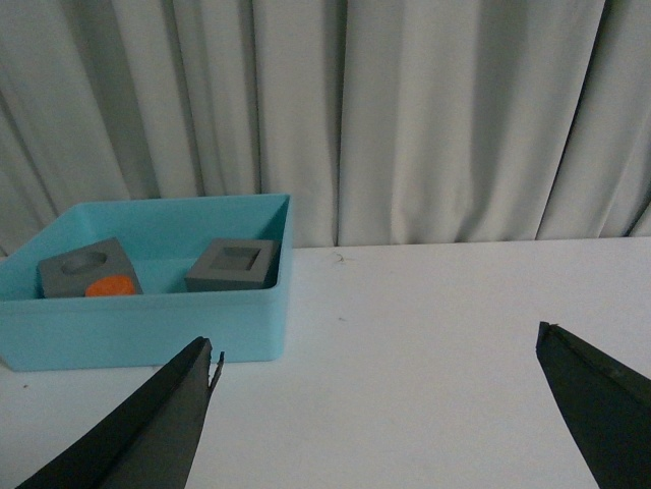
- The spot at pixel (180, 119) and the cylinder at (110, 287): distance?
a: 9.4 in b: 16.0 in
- a
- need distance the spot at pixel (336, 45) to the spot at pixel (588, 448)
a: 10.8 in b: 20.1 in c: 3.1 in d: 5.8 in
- b
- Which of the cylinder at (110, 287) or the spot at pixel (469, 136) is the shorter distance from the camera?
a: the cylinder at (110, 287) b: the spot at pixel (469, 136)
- a
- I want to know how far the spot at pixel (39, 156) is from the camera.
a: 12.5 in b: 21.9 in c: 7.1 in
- b
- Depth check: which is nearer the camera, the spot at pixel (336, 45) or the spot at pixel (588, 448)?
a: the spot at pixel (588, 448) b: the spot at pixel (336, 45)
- a
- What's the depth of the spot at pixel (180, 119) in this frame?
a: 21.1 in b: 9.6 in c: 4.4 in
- a
